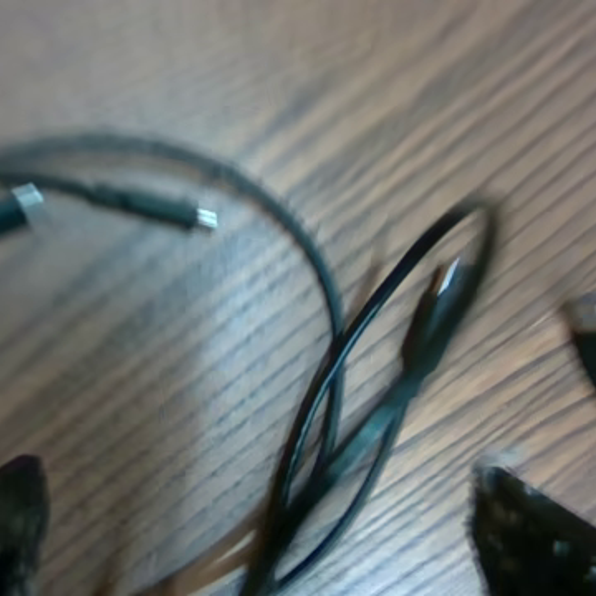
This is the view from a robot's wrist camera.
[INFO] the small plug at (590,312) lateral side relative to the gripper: right
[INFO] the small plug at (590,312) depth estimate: 8.2 in
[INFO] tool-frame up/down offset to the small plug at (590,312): down: 1.0 in
